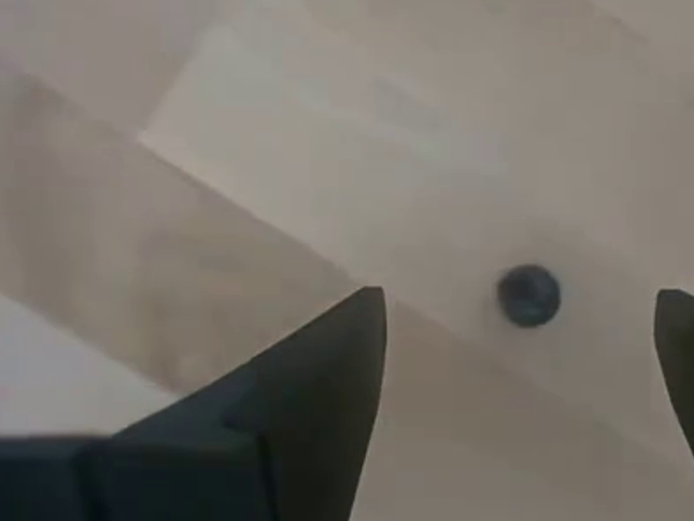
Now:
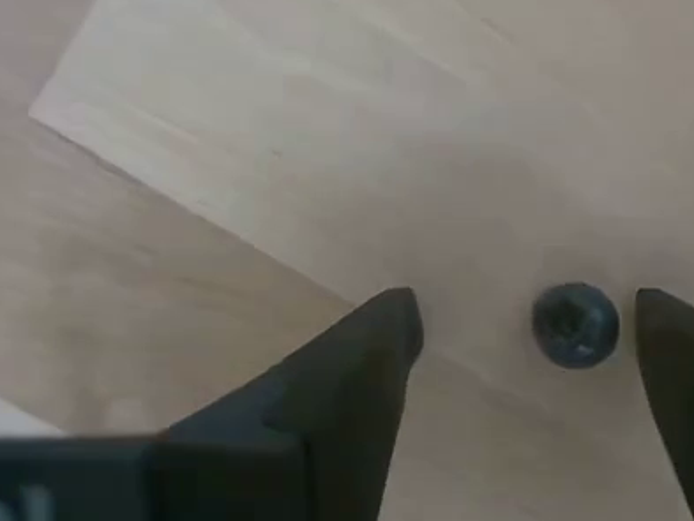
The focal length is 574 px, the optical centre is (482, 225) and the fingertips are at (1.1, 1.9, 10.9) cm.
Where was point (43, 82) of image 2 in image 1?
[146, 120]
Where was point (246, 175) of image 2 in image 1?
[296, 192]
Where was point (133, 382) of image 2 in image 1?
[199, 342]
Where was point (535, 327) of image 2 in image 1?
[499, 296]
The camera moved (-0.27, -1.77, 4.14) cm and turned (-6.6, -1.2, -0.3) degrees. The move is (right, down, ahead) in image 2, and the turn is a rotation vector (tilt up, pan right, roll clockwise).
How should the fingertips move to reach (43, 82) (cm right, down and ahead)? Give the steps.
Same point in image 1: (146, 120)
Lens distortion: small
With the camera's turn undone = (146, 120) rotated by (6.6, 1.2, 0.3) degrees = (153, 50)
Disparity in x = 153 - 43 = 110 px
Pixels from centre = 153 - 482 = -329 px
Depth = (focal length * move right - pixels from centre * move ahead) / disparity = (574 * (-0.27) - (-329) * 4.14) / 110 = (-154.98 - (-1362.06)) / 110 = 1207.08 / 110 = 11.0 cm
Right of the camera ~ -8.6 cm
Down from the camera ~ -2.8 cm
Offset = (right, down, depth) - fingertips = (-8.6, -2.8, 11.0) - (1.1, 1.9, 10.9) = (-9.7, -4.7, 0.1) cm
Between the fingers? no
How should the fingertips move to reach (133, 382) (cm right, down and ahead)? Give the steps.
Same point in image 1: (199, 342)
Lens distortion: small
With the camera's turn undone = (199, 342) rotated by (6.6, 1.2, 0.3) degrees = (218, 272)
Disparity in y = 272 - 382 = -110 px
Pixels from centre = 272 - 225 = 47 px
Depth = (focal length * move down - pixels from centre * move ahead) / disparity = (574 * (-1.77) - 47 * 4.14) / (-110) = (-1015.98 - 194.58) / (-110) = -1210.56 / (-110) = 11.0 cm
Right of the camera = (x - centre x) * depth / focal length = (133 - 482) * 11.0 / 574 = -6.7 cm
Down from the camera = (y - centre y) * depth / focal length = (382 - 225) * 11.0 / 574 = 3.0 cm
Offset = (right, down, depth) - fingertips = (-6.7, 3.0, 11.0) - (1.1, 1.9, 10.9) = (-7.8, 1.1, 0.1) cm
Between the fingers? no
